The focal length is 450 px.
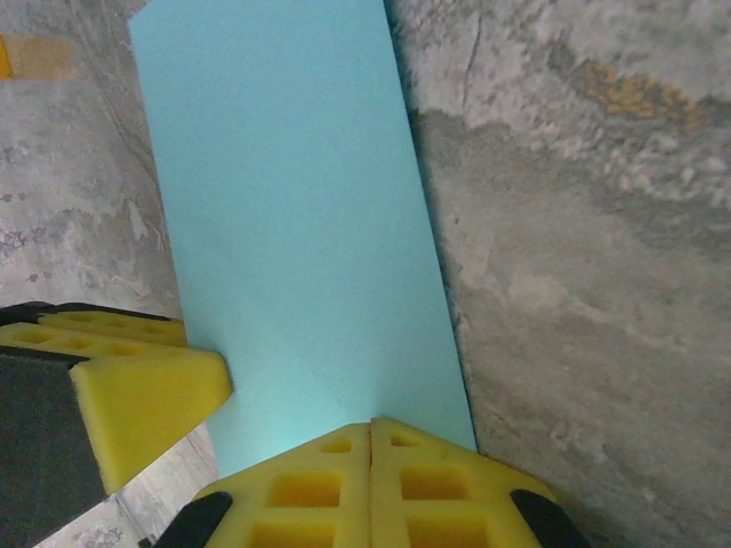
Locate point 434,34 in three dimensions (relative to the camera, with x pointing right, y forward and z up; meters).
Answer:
(0.009, 0.061, 0.033)

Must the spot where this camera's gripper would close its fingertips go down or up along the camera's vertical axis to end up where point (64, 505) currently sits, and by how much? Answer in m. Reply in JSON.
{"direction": "down", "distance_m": 0.024}

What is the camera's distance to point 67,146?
0.27 metres

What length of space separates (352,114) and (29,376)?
0.335 feet

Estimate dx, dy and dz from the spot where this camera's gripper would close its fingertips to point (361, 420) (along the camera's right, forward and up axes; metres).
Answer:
(-0.002, 0.001, 0.004)

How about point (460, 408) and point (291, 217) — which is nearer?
point (460, 408)

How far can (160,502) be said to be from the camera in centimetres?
35.8

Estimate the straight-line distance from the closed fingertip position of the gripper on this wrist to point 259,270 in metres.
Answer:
0.05

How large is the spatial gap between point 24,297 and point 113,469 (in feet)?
2.13

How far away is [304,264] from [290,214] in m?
0.01

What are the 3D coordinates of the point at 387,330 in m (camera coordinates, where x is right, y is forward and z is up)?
(0.004, 0.082, -0.010)

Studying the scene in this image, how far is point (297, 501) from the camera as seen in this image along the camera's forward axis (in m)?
0.07

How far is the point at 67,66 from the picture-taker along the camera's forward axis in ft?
0.71

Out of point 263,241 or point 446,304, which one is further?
point 263,241

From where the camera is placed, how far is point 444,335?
0.240ft

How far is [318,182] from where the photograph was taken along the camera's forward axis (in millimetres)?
86

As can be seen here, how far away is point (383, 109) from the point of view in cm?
7.0

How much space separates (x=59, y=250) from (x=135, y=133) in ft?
1.08

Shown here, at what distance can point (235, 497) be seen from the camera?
6.3 cm

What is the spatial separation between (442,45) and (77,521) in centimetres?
82.3

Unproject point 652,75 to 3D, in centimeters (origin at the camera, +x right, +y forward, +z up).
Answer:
(2.8, 4.4, 2.0)

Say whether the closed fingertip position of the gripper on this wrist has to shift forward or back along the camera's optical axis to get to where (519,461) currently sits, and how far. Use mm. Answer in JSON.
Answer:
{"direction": "back", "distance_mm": 24}

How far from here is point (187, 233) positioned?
131mm

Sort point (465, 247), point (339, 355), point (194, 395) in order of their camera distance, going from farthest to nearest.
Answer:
1. point (194, 395)
2. point (339, 355)
3. point (465, 247)

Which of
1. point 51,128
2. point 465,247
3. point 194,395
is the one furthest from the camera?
point 51,128

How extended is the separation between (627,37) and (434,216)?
0.03 m
